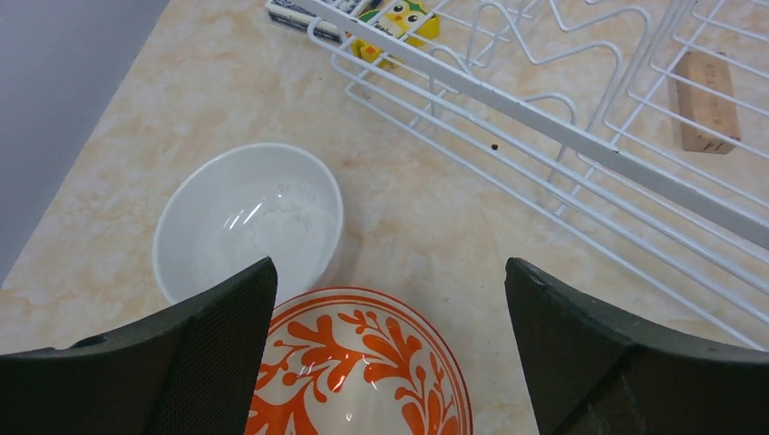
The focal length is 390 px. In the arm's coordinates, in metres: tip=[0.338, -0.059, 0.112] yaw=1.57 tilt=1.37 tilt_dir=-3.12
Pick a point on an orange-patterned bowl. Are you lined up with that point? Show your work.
Orange-patterned bowl: pixel (361, 376)
Going straight down, the gripper lands at: (400, 296)
Offset right in the picture ≈ -0.026 m
Offset up in the picture ≈ -0.029 m
Picture right, in the arm's axes = (cos(yaw), sin(yaw)) = (cos(1.57), sin(1.57)) = (0.001, 1.000)
Picture up, in the arm's axes = (-sin(yaw), cos(yaw)) = (-1.000, 0.001)
Move = offset right × picture right + offset up × picture up = -0.026 × (0.001, 1.000) + (-0.029) × (-1.000, 0.001) = (0.029, -0.026) m
New position = tip + move = (0.338, -0.059) + (0.029, -0.026) = (0.367, -0.085) m
Distance to move = √(0.029² + (-0.026)²) = 0.039 m
Lined up (within 0.02 m)? 0.039 ≥ 0.02, so no
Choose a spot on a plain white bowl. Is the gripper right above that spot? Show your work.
Plain white bowl: pixel (255, 208)
Going straight down, the gripper lands at: (400, 296)
Offset right in the picture ≈ -0.101 m
Offset up in the picture ≈ 0.076 m
Picture right, in the arm's axes = (cos(yaw), sin(yaw)) = (cos(1.57), sin(1.57)) = (0.001, 1.000)
Picture up, in the arm's axes = (-sin(yaw), cos(yaw)) = (-1.000, 0.001)
Move = offset right × picture right + offset up × picture up = -0.101 × (0.001, 1.000) + 0.076 × (-1.000, 0.001) = (-0.076, -0.101) m
New position = tip + move = (0.338, -0.059) + (-0.076, -0.101) = (0.262, -0.160) m
Distance to move = √((-0.076)² + (-0.101)²) = 0.126 m
Lined up (within 0.02 m)? 0.126 ≥ 0.02, so no
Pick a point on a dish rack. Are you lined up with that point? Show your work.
Dish rack: pixel (569, 142)
Going straight down, the gripper lands at: (400, 296)
Offset right in the picture ≈ 0.069 m
Offset up in the picture ≈ 0.039 m
Picture right, in the arm's axes = (cos(yaw), sin(yaw)) = (cos(1.57), sin(1.57)) = (0.001, 1.000)
Picture up, in the arm's axes = (-sin(yaw), cos(yaw)) = (-1.000, 0.001)
Move = offset right × picture right + offset up × picture up = 0.069 × (0.001, 1.000) + 0.039 × (-1.000, 0.001) = (-0.039, 0.069) m
New position = tip + move = (0.338, -0.059) + (-0.039, 0.069) = (0.299, 0.010) m
Distance to move = √((-0.039)² + 0.069²) = 0.079 m
Lined up (within 0.02 m)? 0.079 ≥ 0.02, so no
